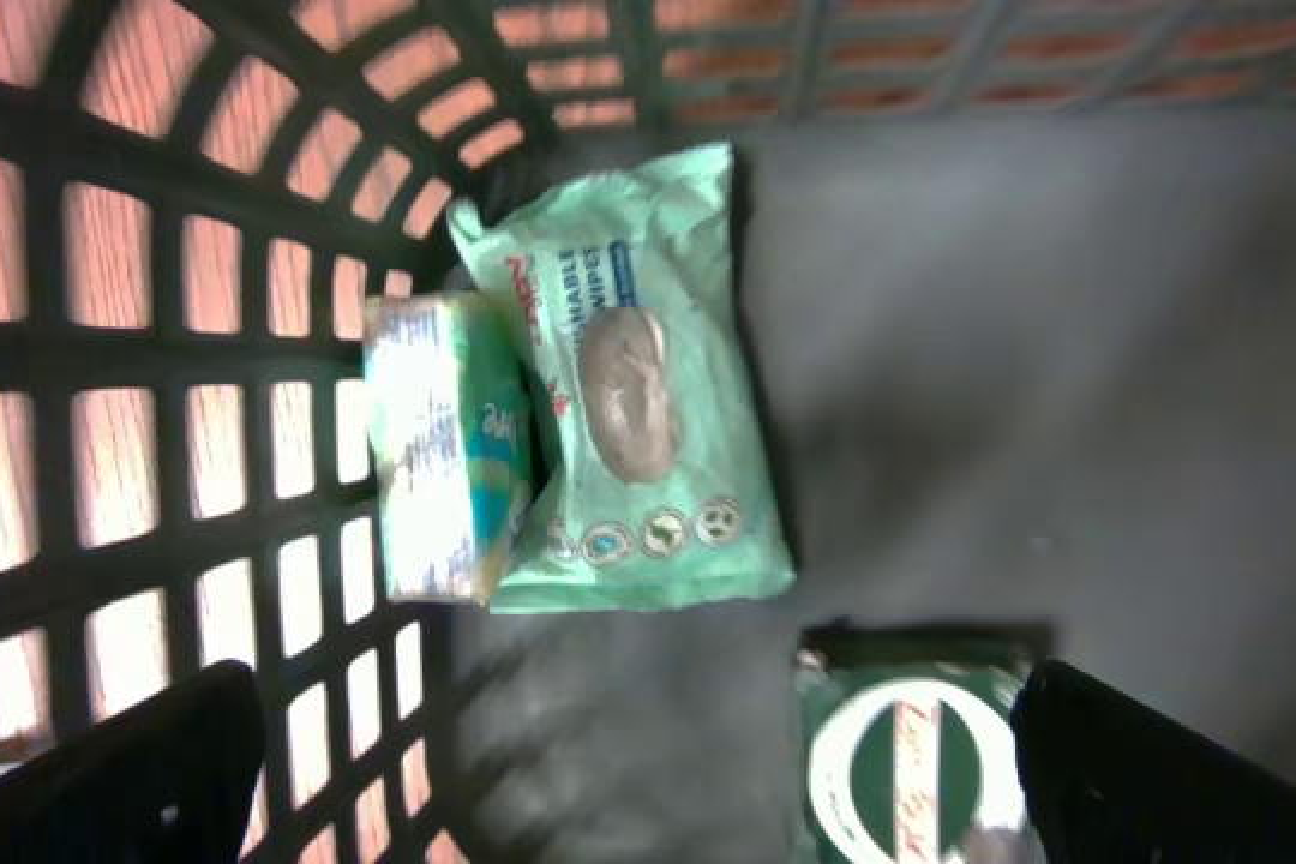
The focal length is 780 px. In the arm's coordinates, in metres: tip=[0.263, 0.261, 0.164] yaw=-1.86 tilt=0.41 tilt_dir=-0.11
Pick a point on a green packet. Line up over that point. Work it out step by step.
Green packet: pixel (649, 536)
Where the gripper would land: (658, 539)
Error right in the picture ≈ -0.002 m
Error up in the picture ≈ 0.001 m
Picture right, in the arm's axes = (cos(yaw), sin(yaw)) = (cos(-1.86), sin(-1.86)) = (-0.285, -0.958)
Picture up, in the arm's axes = (-sin(yaw), cos(yaw)) = (0.958, -0.285)
Move = error right × picture right + error up × picture up = -0.002 × (-0.285, -0.958) + 0.001 × (0.958, -0.285) = (0.002, 0.002) m
Goal = tip + move = (0.263, 0.261) + (0.002, 0.002) = (0.265, 0.263) m
Length of the move = √(0.002² + 0.002²) = 0.003 m
Lined up before moving (within 0.02 m)? 0.003 < 0.02, so yes
